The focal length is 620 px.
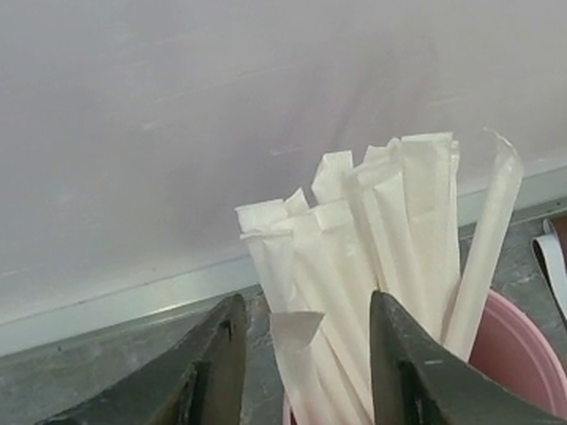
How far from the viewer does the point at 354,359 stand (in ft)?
0.74

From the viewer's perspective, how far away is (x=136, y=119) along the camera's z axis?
27.2cm

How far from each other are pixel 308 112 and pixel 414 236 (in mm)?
115

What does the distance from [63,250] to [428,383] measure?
11.94 inches

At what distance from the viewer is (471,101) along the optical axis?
1.089ft

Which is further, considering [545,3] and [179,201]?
[179,201]

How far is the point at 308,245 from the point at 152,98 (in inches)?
4.54

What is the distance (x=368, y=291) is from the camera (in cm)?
20.7

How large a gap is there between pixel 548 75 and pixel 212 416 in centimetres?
29.6

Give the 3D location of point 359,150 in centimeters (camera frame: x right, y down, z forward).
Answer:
(4.3, -3.4, 34.6)

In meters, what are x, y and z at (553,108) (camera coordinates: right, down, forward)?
(0.161, -0.062, 0.362)

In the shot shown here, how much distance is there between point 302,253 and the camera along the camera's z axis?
0.606ft

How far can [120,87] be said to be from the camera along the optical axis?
0.826 ft

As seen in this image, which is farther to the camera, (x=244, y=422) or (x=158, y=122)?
(x=244, y=422)

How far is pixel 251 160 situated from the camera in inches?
12.78

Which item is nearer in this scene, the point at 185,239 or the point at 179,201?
the point at 179,201

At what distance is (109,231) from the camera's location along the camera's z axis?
1.148 feet
